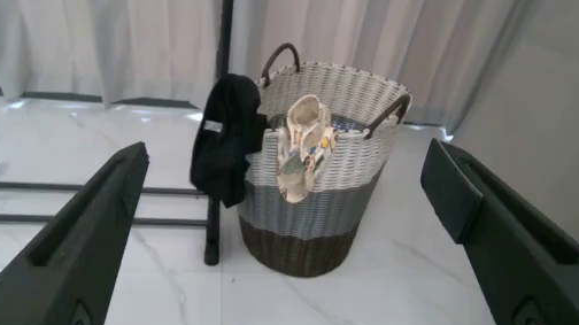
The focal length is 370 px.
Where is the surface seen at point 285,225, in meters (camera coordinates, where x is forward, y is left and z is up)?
(0.856, 0.012, -0.145)

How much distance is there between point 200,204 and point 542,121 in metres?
1.119

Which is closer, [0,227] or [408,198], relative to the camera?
[0,227]

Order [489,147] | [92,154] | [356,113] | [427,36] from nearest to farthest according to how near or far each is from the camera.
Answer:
[356,113]
[92,154]
[489,147]
[427,36]

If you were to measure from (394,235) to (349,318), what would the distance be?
36.9 cm

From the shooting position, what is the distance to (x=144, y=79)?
1569 mm

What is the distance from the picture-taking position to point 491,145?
4.619 feet

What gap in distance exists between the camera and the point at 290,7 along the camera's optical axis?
1.463 m

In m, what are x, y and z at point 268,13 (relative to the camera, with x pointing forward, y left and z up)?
(1.445, 0.087, 0.587)

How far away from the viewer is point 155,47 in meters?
1.516

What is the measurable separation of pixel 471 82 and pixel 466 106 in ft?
0.378

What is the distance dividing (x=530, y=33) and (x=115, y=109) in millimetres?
1587

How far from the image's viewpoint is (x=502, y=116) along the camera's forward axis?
1.384 metres

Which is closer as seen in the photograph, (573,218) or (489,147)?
(573,218)

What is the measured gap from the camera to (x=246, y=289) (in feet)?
2.961

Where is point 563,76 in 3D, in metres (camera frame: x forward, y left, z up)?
(1.202, -0.843, 0.267)

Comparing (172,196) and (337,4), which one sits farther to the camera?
(337,4)

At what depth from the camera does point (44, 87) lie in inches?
58.48

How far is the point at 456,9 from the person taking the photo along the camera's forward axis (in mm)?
1581

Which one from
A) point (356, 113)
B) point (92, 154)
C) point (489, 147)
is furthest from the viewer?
point (489, 147)

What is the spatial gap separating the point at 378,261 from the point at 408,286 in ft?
0.332

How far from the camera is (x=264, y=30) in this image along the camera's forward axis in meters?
1.485

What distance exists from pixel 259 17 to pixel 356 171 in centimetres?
89.7
